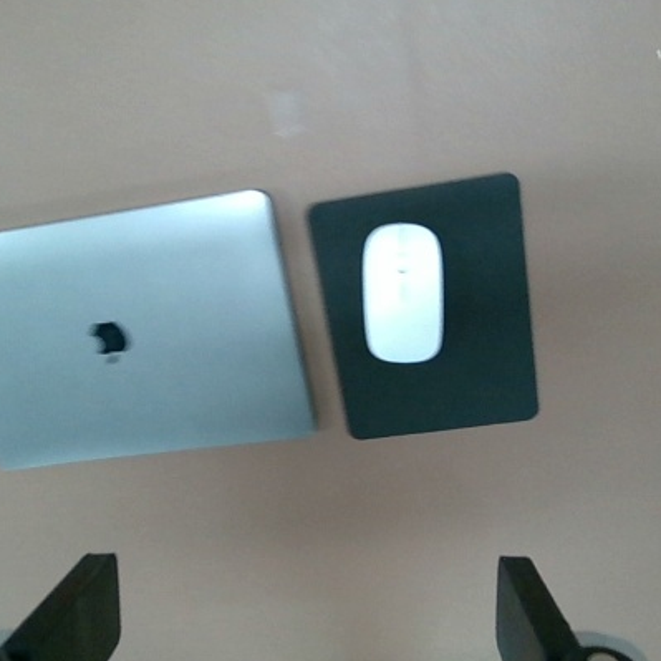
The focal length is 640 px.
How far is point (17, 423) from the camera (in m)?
0.569
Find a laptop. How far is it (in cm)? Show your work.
Position in the image: (121, 333)
Edge pixels: (90, 218), (130, 454)
Size in pixels = sqrt((130 - 90)^2 + (454 - 218)^2) = 239 px
Physical size: about 21.0 cm
Depth = focal length * physical size / size in pixels = 640 * 21.0 / 239 = 56.2 cm
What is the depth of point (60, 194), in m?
0.505
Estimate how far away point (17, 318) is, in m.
0.532
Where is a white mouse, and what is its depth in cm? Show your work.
Position in the image: (401, 250)
Edge pixels: (403, 224), (403, 361)
Size in pixels = 361 - 224 = 137 px
Physical size: about 11.0 cm
Depth = focal length * physical size / size in pixels = 640 * 11.0 / 137 = 51.4 cm
